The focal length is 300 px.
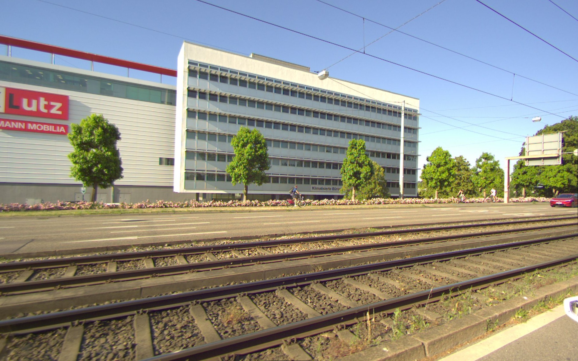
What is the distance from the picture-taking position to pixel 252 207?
71.0 feet

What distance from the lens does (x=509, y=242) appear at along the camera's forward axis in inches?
341

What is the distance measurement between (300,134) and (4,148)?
53131mm

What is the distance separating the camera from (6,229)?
1022 centimetres

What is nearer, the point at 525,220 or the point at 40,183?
the point at 525,220

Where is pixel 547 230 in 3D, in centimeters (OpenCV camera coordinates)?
(981, 176, 1134)

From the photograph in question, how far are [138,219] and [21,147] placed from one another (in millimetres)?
57482

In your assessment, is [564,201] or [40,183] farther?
[40,183]

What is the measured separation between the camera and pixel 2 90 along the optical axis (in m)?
51.4

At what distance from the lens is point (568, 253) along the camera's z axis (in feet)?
23.7

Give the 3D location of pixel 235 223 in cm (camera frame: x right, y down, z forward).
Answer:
(-241, 167, 1279)

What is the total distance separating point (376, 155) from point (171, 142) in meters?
47.2

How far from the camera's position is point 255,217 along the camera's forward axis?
1532 centimetres

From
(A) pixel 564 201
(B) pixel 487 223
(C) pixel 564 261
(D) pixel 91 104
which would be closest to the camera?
(C) pixel 564 261

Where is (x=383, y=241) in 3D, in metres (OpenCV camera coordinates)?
(2.57, 1.56, 8.24)

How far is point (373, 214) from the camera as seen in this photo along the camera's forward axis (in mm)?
17831

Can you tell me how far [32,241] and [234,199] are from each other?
59.4 ft

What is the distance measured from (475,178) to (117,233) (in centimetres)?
4588

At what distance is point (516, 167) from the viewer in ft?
157

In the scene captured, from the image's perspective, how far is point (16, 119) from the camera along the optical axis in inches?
2063

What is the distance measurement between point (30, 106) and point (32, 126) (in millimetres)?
3467

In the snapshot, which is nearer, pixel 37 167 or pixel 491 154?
pixel 491 154

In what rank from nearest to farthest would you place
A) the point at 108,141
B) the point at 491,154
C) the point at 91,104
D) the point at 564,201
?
1. the point at 108,141
2. the point at 564,201
3. the point at 491,154
4. the point at 91,104
